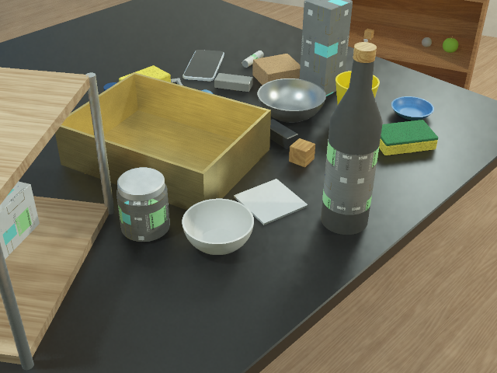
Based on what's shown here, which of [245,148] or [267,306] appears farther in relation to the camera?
[245,148]

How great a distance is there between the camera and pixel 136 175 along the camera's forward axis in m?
1.00

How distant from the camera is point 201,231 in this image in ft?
3.39

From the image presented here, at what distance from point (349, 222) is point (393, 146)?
253 millimetres

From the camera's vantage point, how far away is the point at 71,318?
35.27 inches

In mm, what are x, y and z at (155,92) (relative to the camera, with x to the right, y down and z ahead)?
(-182, -185, 1298)

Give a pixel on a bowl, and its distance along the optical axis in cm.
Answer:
[412,107], 136.7 cm

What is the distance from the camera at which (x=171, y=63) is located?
5.030 ft

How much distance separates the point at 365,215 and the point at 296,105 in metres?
0.41

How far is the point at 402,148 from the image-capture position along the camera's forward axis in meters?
1.22

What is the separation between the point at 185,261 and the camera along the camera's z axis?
0.99m

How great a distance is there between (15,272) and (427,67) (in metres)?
2.36

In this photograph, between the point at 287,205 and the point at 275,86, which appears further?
the point at 275,86

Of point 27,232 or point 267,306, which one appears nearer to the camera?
point 267,306

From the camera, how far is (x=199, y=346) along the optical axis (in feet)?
2.81

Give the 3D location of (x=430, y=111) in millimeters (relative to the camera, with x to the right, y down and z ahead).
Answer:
(367, -151, 1334)

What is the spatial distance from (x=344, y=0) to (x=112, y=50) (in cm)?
58.0

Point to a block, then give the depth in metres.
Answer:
(302,152), 1.178 metres

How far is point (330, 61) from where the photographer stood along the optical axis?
1.36 meters
